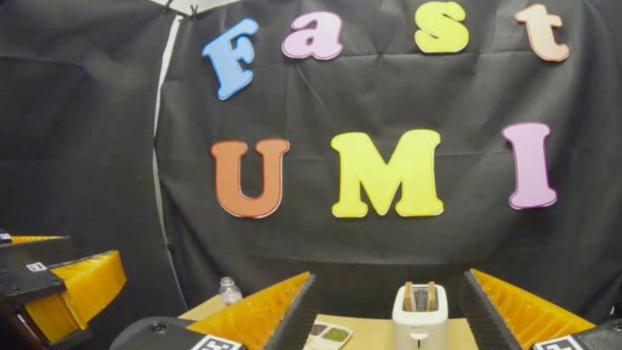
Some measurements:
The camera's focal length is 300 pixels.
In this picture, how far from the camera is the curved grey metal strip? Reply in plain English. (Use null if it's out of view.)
null
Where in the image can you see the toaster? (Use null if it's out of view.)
(420, 322)
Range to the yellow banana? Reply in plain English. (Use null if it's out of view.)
null
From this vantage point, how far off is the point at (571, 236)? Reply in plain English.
It's about 64.5 centimetres away.
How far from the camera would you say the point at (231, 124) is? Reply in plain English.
Roughly 104.7 centimetres.
